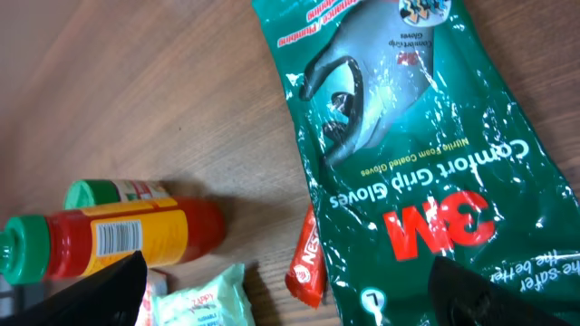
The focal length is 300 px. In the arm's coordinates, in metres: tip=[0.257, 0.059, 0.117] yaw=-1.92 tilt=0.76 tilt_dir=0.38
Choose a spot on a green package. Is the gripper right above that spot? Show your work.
Green package: pixel (436, 179)
Going straight down, the gripper lands at: (376, 234)
Error right in the picture ~ 0.035 m
Error up in the picture ~ 0.033 m
Picture right, in the arm's axes = (cos(yaw), sin(yaw)) = (cos(-1.92), sin(-1.92)) = (-0.342, -0.940)
Picture up, in the arm's axes = (-sin(yaw), cos(yaw)) = (0.940, -0.342)
Move = error right * picture right + error up * picture up = 0.035 * (-0.342, -0.940) + 0.033 * (0.940, -0.342) = (0.019, -0.044) m
New position = tip + move = (0.257, 0.059) + (0.019, -0.044) = (0.276, 0.015) m
Length of the move = sqrt(0.019**2 + (-0.044)**2) = 0.048 m
Lined up (within 0.02 m)? 0.048 >= 0.02, so no
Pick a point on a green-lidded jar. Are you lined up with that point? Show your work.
Green-lidded jar: pixel (91, 193)
Going straight down, the gripper lands at: (376, 234)
Error right in the picture ~ -0.239 m
Error up in the picture ~ 0.023 m
Picture right, in the arm's axes = (cos(yaw), sin(yaw)) = (cos(-1.92), sin(-1.92)) = (-0.342, -0.940)
Picture up, in the arm's axes = (-sin(yaw), cos(yaw)) = (0.940, -0.342)
Move = error right * picture right + error up * picture up = -0.239 * (-0.342, -0.940) + 0.023 * (0.940, -0.342) = (0.103, 0.217) m
New position = tip + move = (0.257, 0.059) + (0.103, 0.217) = (0.360, 0.276) m
Length of the move = sqrt(0.103**2 + 0.217**2) = 0.240 m
Lined up (within 0.02 m)? 0.240 >= 0.02, so no
